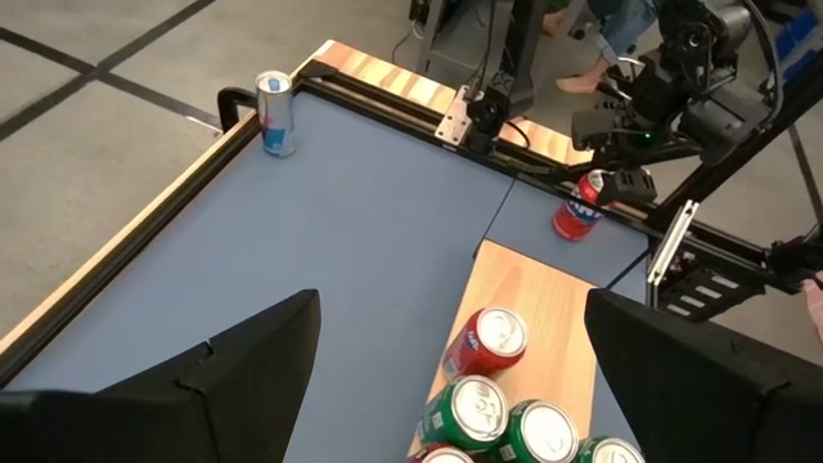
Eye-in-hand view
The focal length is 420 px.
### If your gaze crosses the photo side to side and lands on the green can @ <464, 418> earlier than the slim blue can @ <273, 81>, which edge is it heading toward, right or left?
left

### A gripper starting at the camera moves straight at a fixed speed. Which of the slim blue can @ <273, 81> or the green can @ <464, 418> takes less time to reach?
the green can

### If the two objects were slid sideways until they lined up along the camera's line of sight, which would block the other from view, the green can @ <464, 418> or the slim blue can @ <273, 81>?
the green can

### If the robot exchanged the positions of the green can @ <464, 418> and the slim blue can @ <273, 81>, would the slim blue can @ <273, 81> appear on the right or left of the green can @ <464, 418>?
right

